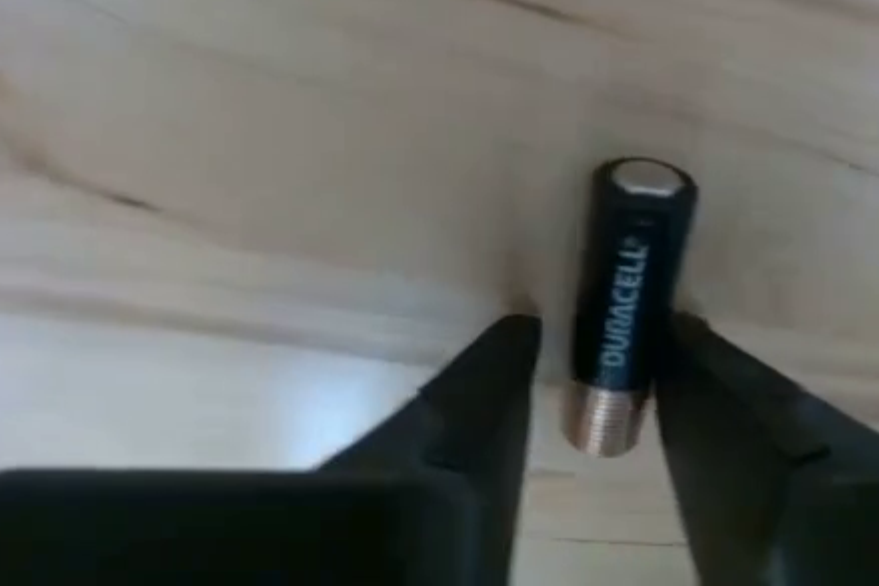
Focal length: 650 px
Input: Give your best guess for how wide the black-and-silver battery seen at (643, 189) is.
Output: 1.3 cm.
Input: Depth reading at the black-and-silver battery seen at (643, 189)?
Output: 7.9 cm.
